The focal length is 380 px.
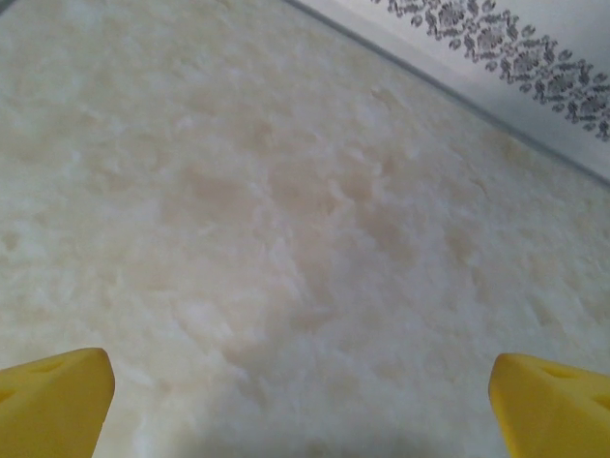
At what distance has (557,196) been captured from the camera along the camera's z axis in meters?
0.526

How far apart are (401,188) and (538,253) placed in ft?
0.659

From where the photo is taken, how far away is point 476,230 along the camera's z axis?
438 mm

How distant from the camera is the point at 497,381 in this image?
0.093 m

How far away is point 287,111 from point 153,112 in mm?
134

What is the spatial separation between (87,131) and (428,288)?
0.341 metres

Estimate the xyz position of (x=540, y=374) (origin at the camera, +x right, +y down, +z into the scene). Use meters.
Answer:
(0.048, 0.030, 0.078)

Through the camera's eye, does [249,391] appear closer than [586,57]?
Yes

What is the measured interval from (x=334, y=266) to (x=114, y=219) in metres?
0.189

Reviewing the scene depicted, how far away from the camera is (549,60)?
484 mm

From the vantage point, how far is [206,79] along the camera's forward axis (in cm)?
37.5

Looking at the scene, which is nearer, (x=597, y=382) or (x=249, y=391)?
(x=597, y=382)

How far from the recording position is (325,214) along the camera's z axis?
367mm

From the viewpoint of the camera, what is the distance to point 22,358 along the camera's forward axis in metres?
0.236

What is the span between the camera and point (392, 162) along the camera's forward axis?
1.405ft

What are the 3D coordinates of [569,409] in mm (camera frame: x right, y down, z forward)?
(48, 33, 69)

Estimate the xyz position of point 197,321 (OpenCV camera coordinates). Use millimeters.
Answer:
(-81, 70, 285)

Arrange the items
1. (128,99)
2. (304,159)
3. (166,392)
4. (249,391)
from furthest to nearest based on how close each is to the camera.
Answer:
1. (304,159)
2. (128,99)
3. (249,391)
4. (166,392)

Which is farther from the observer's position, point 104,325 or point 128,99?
point 128,99

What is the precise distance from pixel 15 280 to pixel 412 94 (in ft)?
1.505

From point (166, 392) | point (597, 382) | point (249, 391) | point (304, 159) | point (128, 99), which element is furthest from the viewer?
point (304, 159)

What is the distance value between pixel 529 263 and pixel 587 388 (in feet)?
1.427

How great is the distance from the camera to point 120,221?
29.2 centimetres
